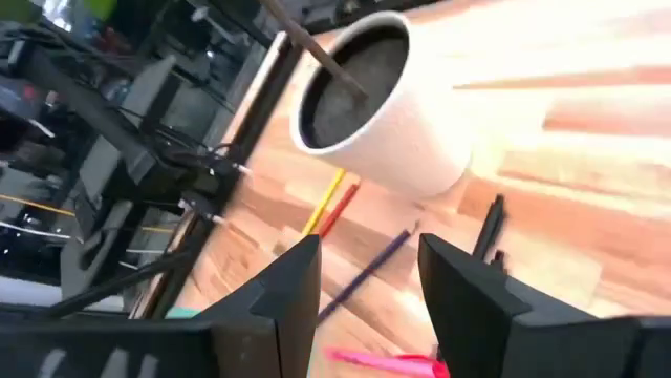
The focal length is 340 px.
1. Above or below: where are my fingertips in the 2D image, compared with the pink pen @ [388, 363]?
above
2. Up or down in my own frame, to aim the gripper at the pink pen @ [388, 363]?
down
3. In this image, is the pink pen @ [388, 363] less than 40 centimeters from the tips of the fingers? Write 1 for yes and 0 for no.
1
